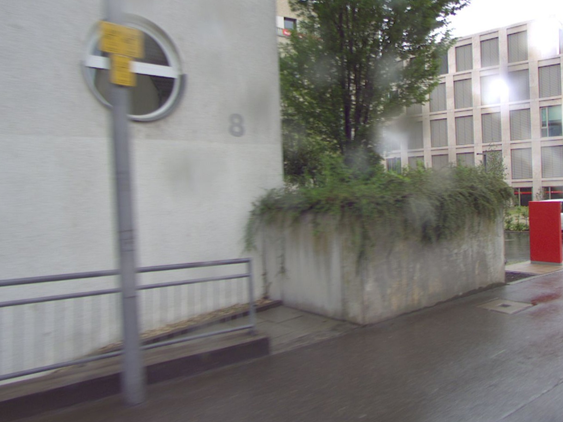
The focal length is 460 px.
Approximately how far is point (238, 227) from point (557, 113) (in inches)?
1787

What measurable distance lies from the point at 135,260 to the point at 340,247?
8.00ft

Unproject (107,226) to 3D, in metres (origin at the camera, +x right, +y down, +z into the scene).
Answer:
(-1.98, 0.17, 5.39)

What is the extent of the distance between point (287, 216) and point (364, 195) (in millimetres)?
1282

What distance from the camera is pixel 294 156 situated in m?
9.98

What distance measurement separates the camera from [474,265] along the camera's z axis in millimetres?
6787

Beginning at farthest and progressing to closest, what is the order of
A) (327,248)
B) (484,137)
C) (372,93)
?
1. (484,137)
2. (372,93)
3. (327,248)

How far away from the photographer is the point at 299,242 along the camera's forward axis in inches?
239

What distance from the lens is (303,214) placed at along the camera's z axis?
595 centimetres

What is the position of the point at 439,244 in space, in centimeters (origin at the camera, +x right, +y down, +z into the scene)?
(218, 45, 619)

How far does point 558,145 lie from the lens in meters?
41.9

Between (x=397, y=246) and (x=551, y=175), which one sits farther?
(x=551, y=175)

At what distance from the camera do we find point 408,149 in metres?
50.9

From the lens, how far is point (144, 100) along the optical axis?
6983 mm

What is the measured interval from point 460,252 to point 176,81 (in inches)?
179

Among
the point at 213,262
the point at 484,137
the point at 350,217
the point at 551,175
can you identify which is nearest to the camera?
the point at 350,217

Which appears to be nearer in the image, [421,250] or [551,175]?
[421,250]

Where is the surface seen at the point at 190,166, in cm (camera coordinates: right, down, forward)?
(-118, -56, 603)

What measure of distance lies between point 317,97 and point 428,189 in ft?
8.46

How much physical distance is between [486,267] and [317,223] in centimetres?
318

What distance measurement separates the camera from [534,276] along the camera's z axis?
805 centimetres

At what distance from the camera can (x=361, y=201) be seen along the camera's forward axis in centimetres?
517

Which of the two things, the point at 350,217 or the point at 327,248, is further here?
the point at 327,248
